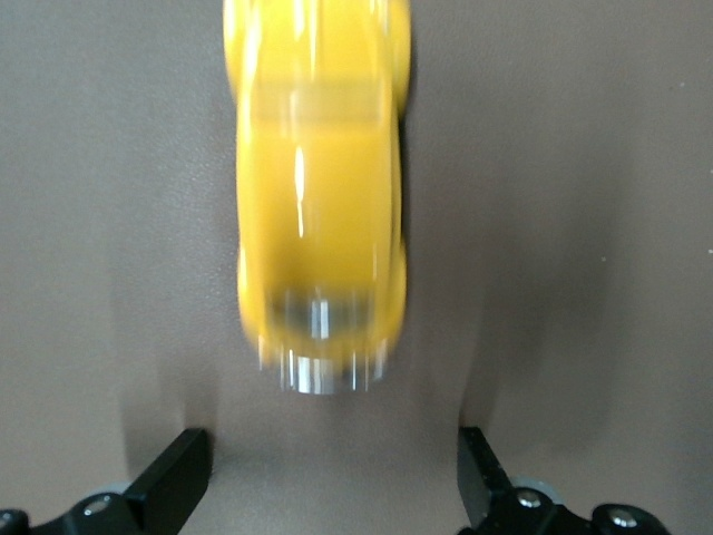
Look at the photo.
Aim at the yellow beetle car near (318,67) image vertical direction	up
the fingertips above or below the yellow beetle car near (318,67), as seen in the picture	below
